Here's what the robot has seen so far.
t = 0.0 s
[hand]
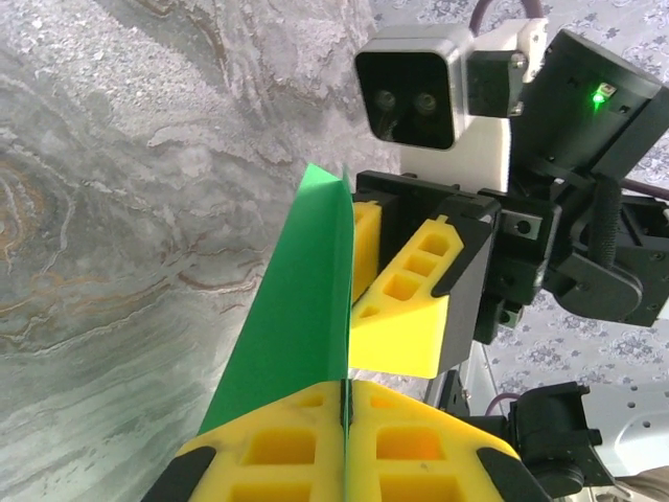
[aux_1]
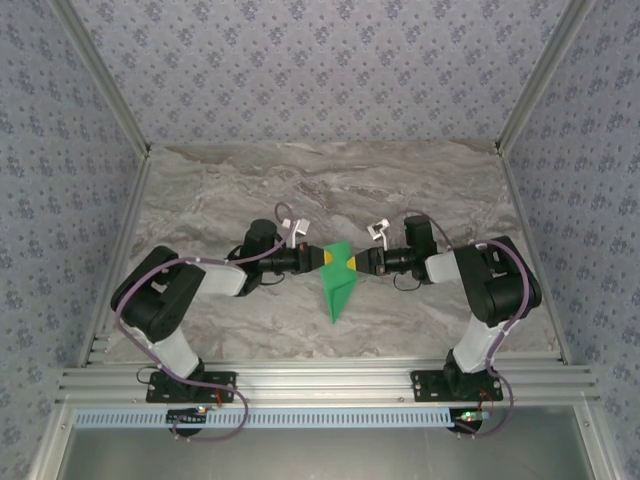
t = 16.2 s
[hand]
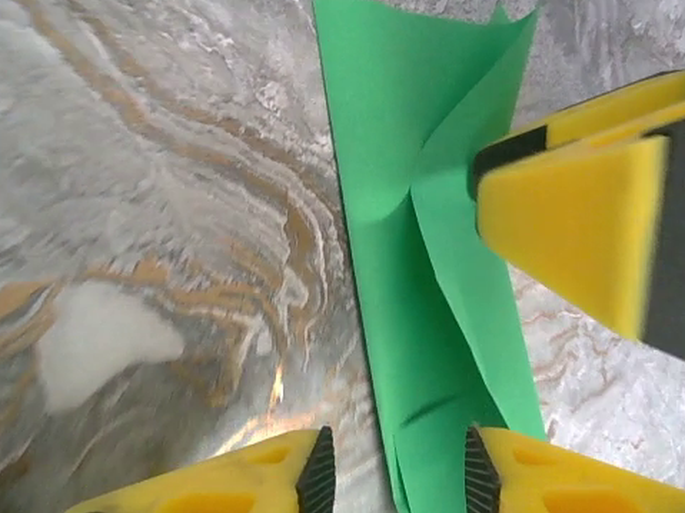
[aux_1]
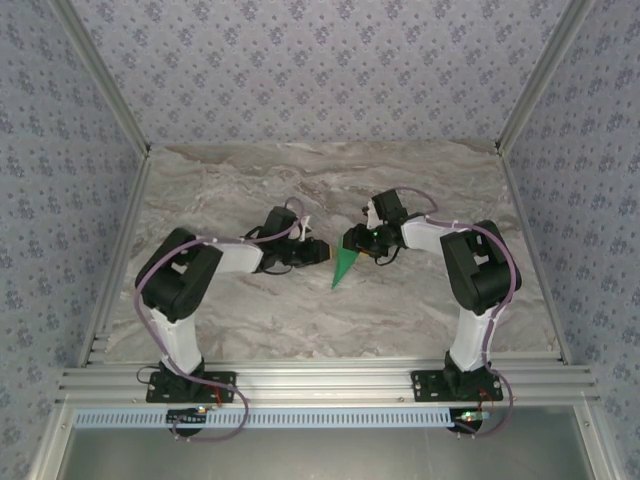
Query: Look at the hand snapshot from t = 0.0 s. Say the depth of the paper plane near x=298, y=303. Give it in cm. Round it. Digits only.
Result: 12
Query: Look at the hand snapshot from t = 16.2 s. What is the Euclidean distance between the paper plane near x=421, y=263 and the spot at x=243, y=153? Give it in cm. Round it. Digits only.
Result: 5
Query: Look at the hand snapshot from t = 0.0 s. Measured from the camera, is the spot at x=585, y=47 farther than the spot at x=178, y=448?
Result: Yep
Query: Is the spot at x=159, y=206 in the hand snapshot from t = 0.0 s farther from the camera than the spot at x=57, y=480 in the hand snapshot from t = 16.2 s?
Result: Yep
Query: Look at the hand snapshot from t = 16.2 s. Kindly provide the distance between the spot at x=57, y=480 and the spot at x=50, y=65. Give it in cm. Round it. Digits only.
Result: 6
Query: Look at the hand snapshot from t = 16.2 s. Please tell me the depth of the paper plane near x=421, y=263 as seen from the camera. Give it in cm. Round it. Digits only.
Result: 14
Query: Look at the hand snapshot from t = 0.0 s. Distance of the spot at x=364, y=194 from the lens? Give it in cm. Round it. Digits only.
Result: 19
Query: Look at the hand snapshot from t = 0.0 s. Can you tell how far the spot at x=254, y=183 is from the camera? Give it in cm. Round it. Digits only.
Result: 25
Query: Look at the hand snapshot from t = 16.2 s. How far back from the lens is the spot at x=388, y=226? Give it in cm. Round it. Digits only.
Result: 13
